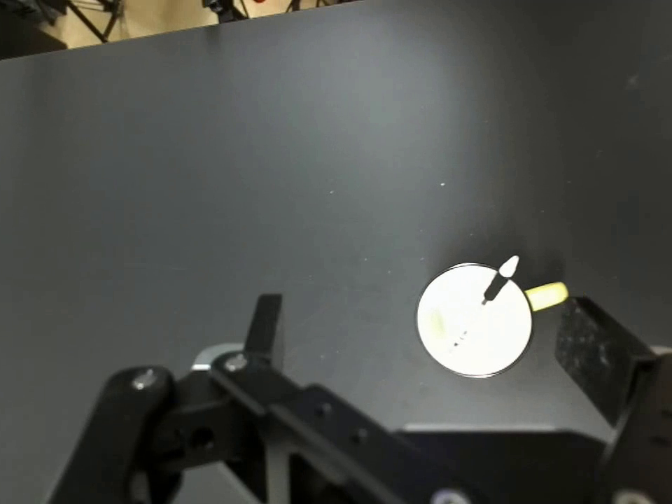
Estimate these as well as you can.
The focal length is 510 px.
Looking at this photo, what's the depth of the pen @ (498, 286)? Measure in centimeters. 42.8 cm, roughly.
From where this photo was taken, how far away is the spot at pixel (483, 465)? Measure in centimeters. The depth is 8.7 cm.
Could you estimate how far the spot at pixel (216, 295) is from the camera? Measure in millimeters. Roughly 614 mm.
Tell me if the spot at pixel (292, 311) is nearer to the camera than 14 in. Nope
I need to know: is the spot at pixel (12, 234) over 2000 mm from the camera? Nope
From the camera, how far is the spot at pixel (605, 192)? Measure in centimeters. Somewhere near 48.5 cm.
